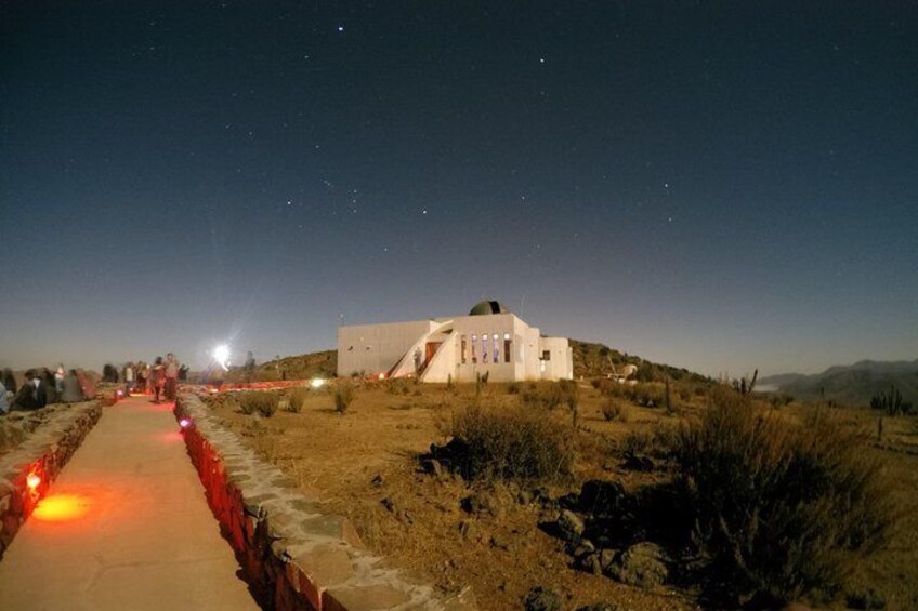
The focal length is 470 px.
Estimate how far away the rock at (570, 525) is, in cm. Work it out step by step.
Endpoints: (568, 509), (568, 540)
Real size ≈ 25.5 cm
Apparent size = 540 − 509 = 31 px
Depth = focal length × real size ÷ apparent size = 470 × 25.5 ÷ 31 = 386.6 cm
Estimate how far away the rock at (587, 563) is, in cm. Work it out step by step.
Endpoints: (574, 564), (601, 564)
Real size ≈ 19.6 cm
Apparent size = 601 − 574 = 27 px
Depth = focal length × real size ÷ apparent size = 470 × 19.6 ÷ 27 = 341.2 cm
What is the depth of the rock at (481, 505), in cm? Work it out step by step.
Endpoints: (459, 502), (498, 505)
Real size ≈ 36.3 cm
Apparent size = √((498 − 459)² + (505 − 502)²) = 39 px
Depth = focal length × real size ÷ apparent size = 470 × 36.3 ÷ 39 = 437.5 cm
